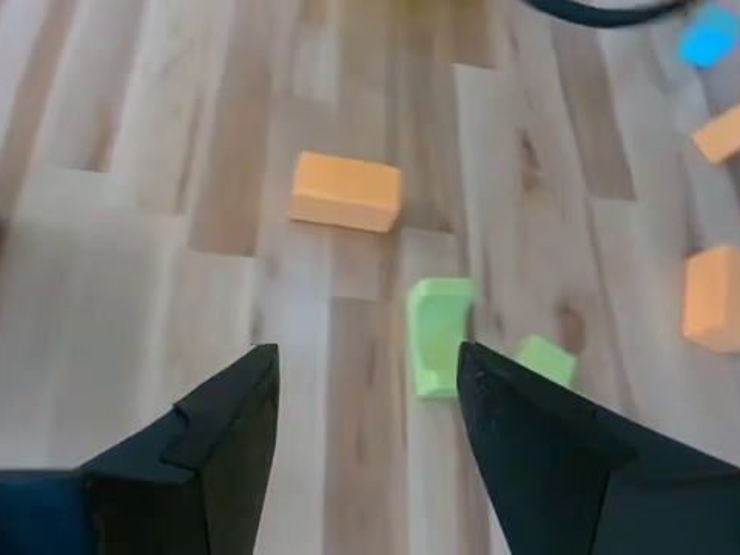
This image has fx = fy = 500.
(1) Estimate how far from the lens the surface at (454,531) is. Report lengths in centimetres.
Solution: 25.8 centimetres
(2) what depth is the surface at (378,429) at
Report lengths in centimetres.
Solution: 26.7 centimetres
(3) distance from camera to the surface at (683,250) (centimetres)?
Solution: 36.7 centimetres
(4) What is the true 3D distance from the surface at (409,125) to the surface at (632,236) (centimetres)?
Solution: 17.3 centimetres
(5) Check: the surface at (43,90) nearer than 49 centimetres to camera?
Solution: yes
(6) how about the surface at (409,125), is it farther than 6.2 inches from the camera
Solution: yes
